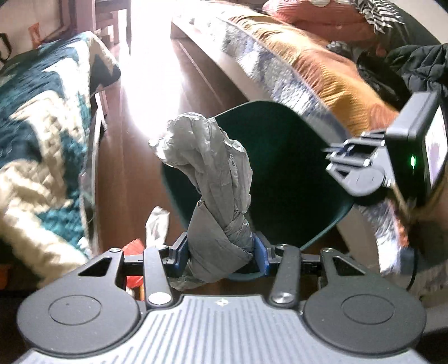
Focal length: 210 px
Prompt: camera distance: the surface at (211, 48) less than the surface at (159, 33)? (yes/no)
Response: yes

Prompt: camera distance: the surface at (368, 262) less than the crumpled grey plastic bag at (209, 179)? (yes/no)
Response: no

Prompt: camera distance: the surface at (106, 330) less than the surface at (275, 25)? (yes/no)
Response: yes

